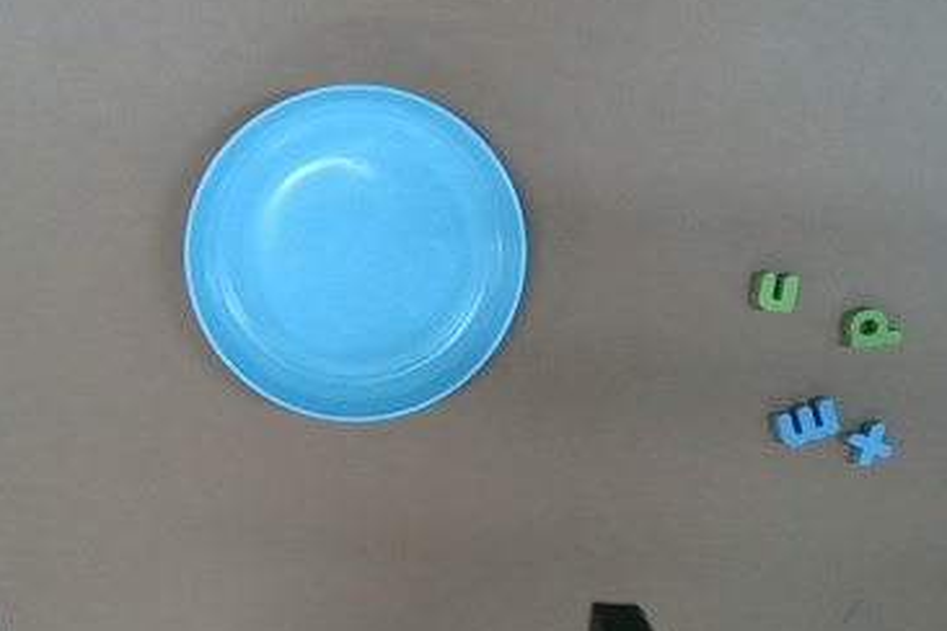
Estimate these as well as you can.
Prompt: what depth is the blue plate at column 353, row 254 at
Response: About 60.8 centimetres from the camera.

Prompt: What's the actual width across the blue plate at column 353, row 254?
Response: 20.1 centimetres or so.

